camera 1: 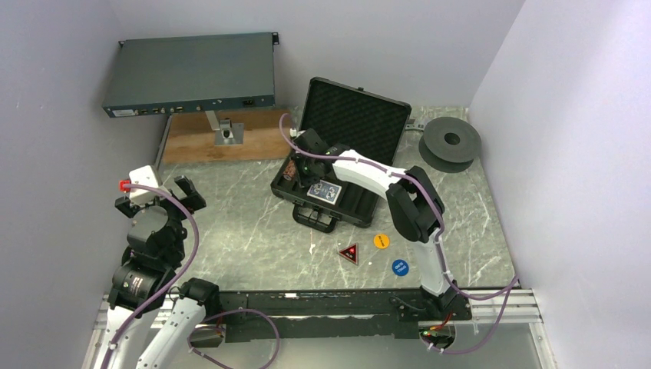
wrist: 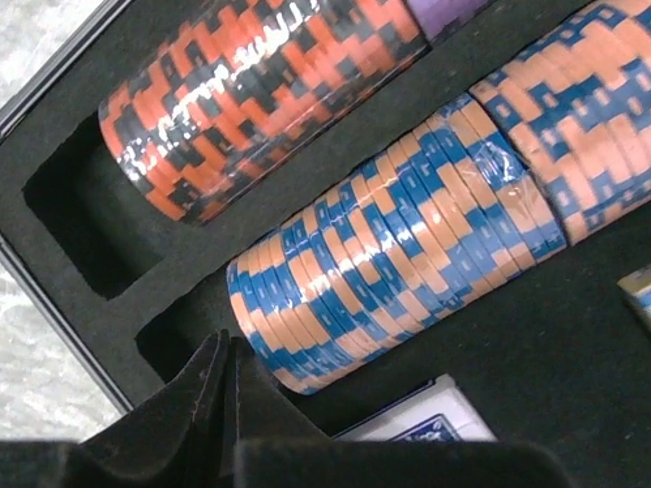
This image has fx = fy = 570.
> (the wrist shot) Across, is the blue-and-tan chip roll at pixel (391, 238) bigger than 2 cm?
yes
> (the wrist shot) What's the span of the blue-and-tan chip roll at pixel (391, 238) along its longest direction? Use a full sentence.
Measured along its longest side, the blue-and-tan chip roll at pixel (391, 238) is about 6.7 cm.
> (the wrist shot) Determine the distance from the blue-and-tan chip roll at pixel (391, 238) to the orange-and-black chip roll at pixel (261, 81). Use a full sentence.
The blue-and-tan chip roll at pixel (391, 238) and the orange-and-black chip roll at pixel (261, 81) are 4.1 cm apart.
